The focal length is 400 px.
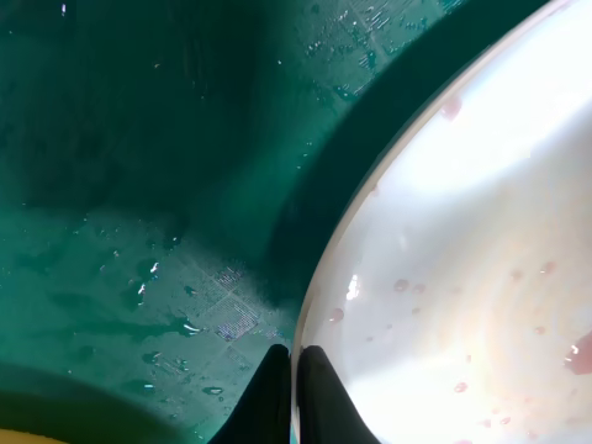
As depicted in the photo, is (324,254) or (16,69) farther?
(324,254)

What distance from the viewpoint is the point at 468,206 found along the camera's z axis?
0.097m

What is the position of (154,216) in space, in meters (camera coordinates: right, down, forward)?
(-0.033, -0.001, 0.093)

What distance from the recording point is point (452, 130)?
88 millimetres

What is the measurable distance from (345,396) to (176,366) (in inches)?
2.51

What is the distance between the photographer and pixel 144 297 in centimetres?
10.3

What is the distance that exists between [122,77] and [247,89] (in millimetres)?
25

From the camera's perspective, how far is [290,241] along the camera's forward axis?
0.100 metres

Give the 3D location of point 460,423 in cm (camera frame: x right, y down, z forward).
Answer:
(5.5, 6.8, 13.4)

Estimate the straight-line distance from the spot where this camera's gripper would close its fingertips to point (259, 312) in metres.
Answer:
0.019

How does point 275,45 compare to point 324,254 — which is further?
point 324,254

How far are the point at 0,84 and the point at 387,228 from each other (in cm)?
8.7

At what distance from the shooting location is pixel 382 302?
10.6 cm

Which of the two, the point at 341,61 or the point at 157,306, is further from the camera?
the point at 157,306

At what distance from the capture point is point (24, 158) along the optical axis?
0.084m

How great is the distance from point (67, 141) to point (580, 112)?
4.42 inches

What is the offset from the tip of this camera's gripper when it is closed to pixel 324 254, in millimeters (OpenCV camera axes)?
(8, -26, 6)

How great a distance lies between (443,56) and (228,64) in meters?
0.044

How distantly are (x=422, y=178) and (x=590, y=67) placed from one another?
0.042 m

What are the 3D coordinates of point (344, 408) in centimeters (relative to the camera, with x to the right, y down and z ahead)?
(0.8, 3.0, 6.4)

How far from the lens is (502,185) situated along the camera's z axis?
0.096 metres

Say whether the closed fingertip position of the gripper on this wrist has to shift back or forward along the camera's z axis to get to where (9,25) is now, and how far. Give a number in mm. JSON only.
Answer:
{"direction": "back", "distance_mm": 22}

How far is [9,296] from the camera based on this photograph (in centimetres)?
9.8

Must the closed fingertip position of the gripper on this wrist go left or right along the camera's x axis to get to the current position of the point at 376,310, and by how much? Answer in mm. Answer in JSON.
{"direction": "right", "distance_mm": 23}

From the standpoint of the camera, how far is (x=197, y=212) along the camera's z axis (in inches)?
3.69
